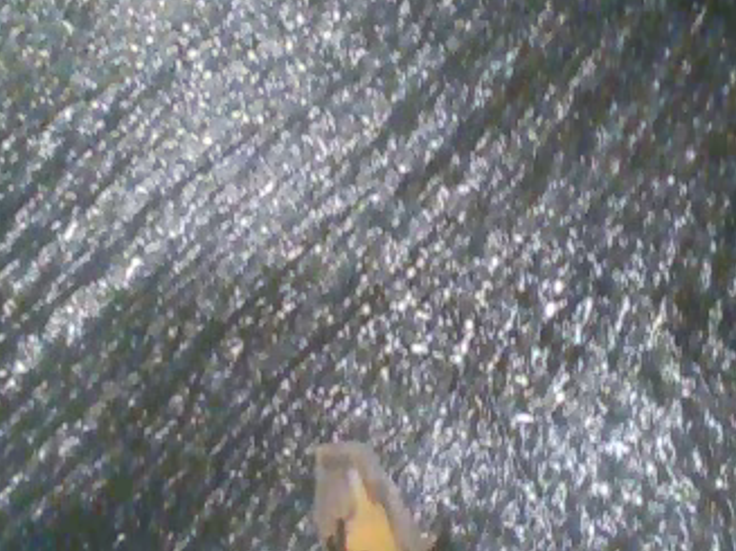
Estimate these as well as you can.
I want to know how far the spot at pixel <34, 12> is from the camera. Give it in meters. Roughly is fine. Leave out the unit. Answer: 0.37
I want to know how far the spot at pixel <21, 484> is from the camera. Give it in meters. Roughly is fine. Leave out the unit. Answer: 0.35
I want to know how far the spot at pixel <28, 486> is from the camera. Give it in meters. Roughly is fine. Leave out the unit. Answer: 0.35
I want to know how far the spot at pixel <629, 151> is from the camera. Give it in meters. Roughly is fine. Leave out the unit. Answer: 0.37
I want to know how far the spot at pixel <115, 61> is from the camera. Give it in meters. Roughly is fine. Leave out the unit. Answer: 0.37
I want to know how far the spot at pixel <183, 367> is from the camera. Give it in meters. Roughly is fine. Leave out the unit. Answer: 0.36
